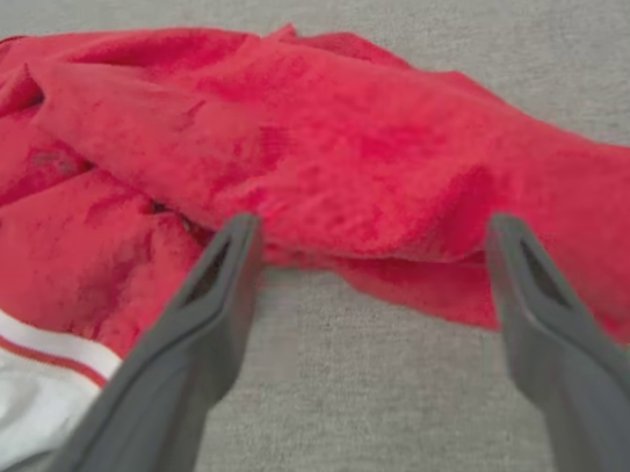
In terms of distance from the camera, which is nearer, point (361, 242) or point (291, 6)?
point (361, 242)

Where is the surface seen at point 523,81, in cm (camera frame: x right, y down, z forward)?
(8.9, -6.6, 23.2)

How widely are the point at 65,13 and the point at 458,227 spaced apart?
34.3 centimetres

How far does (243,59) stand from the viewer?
7.81 inches

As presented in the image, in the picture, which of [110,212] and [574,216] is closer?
[574,216]

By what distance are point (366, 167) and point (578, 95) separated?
0.115m

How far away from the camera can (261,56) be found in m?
0.194

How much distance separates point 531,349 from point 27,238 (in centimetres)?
16.6

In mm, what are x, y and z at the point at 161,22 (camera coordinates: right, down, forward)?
(-91, -128, 339)

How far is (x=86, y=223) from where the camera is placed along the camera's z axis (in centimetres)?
19.0

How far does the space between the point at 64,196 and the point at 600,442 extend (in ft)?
0.576

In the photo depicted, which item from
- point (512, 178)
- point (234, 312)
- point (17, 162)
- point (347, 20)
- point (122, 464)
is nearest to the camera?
point (122, 464)

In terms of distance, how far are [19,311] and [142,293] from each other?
1.56 inches

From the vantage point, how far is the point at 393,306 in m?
0.195

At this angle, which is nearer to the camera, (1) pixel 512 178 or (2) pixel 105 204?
(1) pixel 512 178

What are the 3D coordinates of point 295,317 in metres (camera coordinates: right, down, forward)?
(-0.006, 0.028, 0.203)

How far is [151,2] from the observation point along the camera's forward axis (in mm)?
360

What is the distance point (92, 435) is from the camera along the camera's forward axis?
2.74 inches

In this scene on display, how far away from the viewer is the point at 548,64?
23.4 centimetres

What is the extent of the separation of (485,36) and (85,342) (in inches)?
8.26

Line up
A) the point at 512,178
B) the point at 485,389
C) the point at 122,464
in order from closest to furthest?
1. the point at 122,464
2. the point at 512,178
3. the point at 485,389

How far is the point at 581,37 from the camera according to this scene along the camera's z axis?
0.238 m

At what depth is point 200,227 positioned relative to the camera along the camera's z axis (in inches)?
7.36
